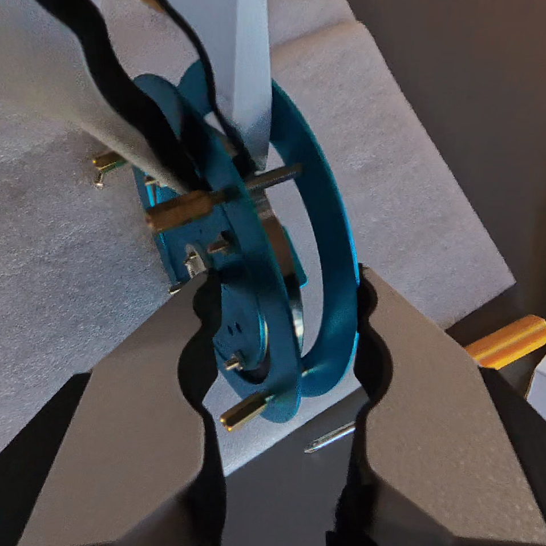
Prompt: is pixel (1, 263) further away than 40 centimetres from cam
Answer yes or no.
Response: No.

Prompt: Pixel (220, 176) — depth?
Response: 12.1 centimetres.

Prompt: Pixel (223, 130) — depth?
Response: 11.8 centimetres.

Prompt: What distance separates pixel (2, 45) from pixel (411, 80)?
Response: 22.5 centimetres.

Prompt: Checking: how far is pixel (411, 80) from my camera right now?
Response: 27.0 centimetres.

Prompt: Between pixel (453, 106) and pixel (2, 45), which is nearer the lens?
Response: Pixel (2, 45).

